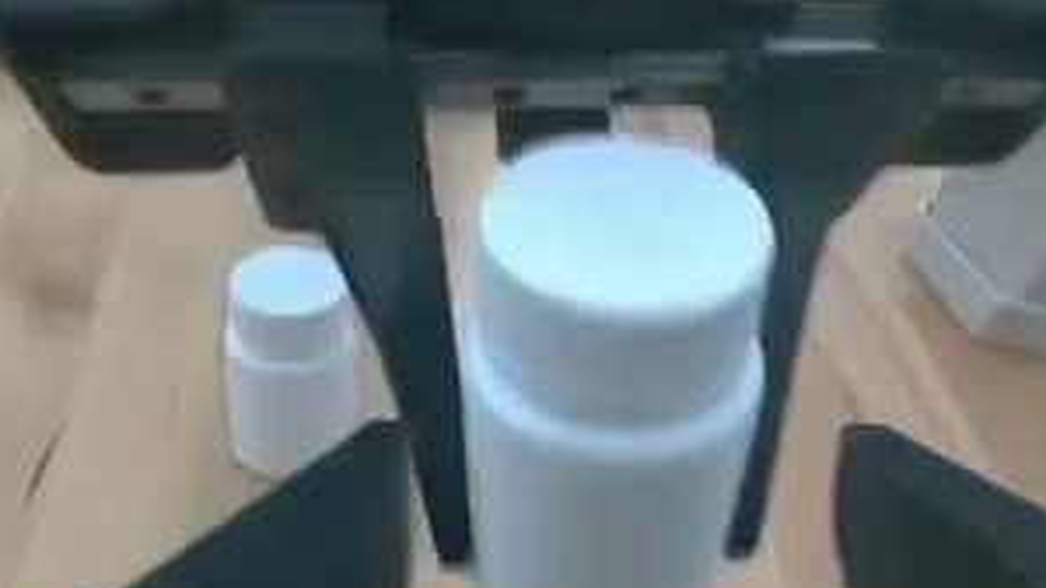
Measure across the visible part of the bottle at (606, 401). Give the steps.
Actual size ~ 3.7 cm
Edge pixels: (462, 391), (759, 413)
Size in the image = sqrt((759 - 462)**2 + (413 - 391)**2) = 298 px
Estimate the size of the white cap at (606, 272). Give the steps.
Actual size ~ 3.3 cm
Edge pixels: (481, 264), (763, 284)
Size in the image = sqrt((763 - 481)**2 + (284 - 264)**2) = 283 px
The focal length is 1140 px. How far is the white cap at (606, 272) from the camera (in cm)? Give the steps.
Distance from the camera = focal length * actual size / size in the image = 1140 * 3.3 / 283 = 13.3 cm
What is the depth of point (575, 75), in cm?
19.1
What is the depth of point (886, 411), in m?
0.433
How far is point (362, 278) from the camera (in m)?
0.176
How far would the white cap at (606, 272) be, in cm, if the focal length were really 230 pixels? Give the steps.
Distance from the camera = focal length * actual size / size in the image = 230 * 3.3 / 283 = 2.7 cm
